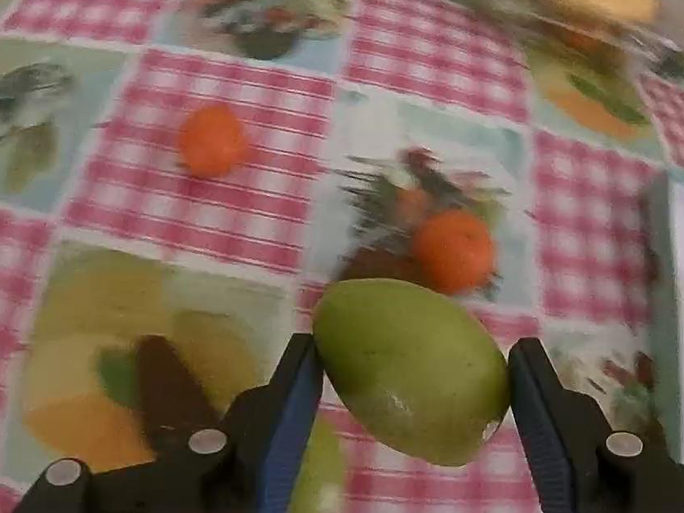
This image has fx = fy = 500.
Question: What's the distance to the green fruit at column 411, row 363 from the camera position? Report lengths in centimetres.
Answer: 10.1

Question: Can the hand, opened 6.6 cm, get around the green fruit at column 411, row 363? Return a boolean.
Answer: True

